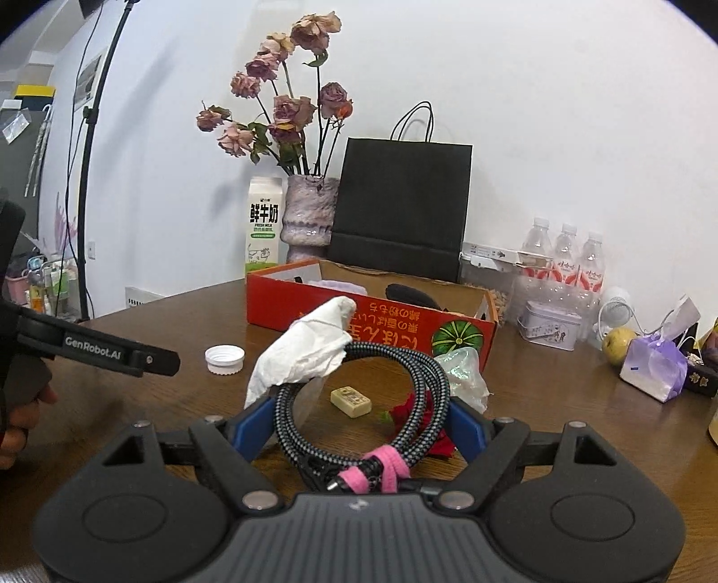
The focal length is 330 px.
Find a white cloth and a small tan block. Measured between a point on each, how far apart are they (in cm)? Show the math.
White cloth: at (310, 351), depth: about 14.4 cm
Small tan block: at (348, 399), depth: about 27.8 cm
Offset in the image plane: about 5.4 cm
Depth offset = 27.8 - 14.4 = 13.4 cm
Distance = sqrt(offset in the image plane^2 + depth offset^2) = sqrt(5.4^2 + 13.4^2) = 14.4 cm
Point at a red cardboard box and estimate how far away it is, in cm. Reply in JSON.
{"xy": [278, 298], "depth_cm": 42.6}
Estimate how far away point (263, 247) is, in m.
0.665
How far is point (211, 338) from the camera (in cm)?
39.1
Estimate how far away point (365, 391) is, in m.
0.320
